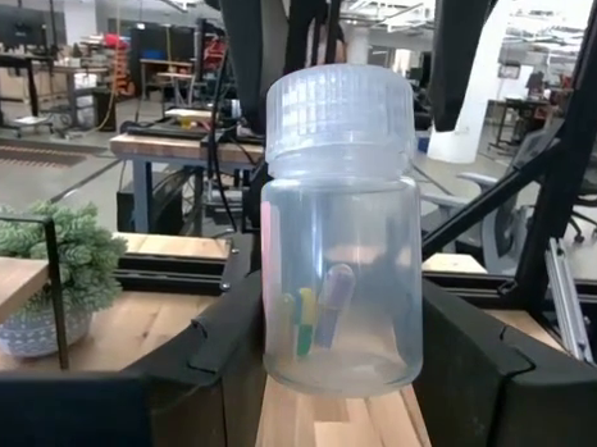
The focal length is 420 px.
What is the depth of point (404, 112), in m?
0.085
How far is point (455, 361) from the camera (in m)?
0.073
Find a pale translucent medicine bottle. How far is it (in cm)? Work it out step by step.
Location: (340, 229)
Edge pixels: (338, 64), (344, 394)
Apparent size = sqrt((344 - 338)^2 + (394 - 64)^2) = 330 px
True size ≈ 6.4 cm
Distance = focal length * true size / apparent size = 420 * 6.4 / 330 = 8.1 cm
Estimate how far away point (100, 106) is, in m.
5.191
